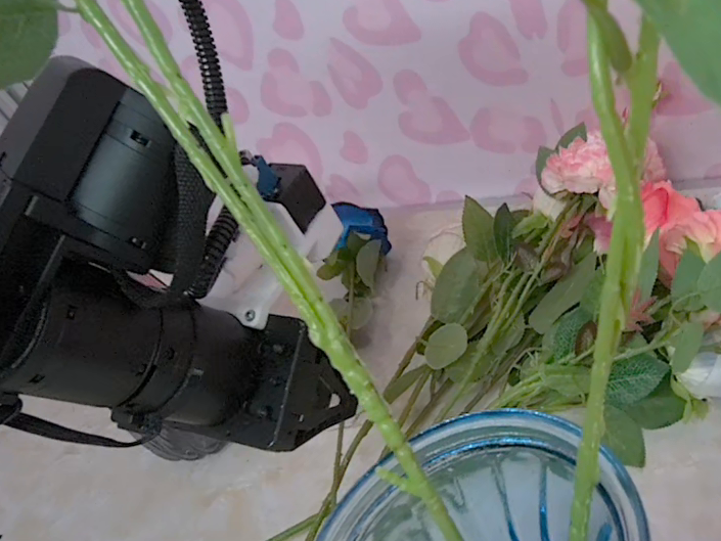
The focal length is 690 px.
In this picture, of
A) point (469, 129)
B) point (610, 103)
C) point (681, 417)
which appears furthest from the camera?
point (469, 129)

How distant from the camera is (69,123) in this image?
1.026ft

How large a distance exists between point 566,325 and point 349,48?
0.35 metres

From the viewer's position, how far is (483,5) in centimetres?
60.4

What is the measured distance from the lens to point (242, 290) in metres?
0.41

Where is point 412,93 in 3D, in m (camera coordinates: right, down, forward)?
(0.056, -0.154, 0.693)

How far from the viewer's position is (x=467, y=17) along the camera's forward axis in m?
0.62

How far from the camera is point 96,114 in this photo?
316mm

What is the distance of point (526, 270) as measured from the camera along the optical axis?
51.9 centimetres

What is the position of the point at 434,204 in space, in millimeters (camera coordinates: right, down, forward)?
(83, -65, 764)

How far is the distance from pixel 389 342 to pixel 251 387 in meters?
0.24

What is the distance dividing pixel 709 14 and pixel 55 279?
28.5cm

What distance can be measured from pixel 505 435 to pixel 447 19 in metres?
0.49

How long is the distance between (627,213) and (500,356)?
37.2 cm

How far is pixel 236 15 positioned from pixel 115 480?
0.40 metres

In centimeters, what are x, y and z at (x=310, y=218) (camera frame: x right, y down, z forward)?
(-2.3, -2.6, 42.9)

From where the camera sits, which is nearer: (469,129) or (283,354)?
(283,354)

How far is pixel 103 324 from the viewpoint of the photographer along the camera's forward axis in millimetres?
329

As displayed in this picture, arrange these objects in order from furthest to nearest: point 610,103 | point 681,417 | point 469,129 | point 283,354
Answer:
point 469,129
point 681,417
point 283,354
point 610,103

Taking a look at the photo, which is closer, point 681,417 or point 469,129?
point 681,417

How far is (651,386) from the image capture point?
406 mm

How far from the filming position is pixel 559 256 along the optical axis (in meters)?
0.52
